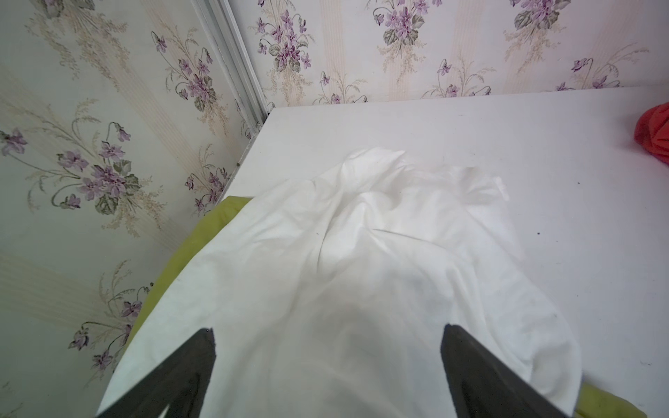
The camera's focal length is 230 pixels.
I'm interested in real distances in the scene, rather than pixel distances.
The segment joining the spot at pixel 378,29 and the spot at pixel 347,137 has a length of 19 centimeters.
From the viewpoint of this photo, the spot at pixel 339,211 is 27 centimeters away.
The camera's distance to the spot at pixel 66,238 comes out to 25 centimeters.
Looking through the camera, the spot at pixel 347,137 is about 43 centimeters away.
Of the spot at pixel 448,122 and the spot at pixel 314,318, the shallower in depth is the spot at pixel 314,318.
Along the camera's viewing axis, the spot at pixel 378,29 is 43 centimeters out.
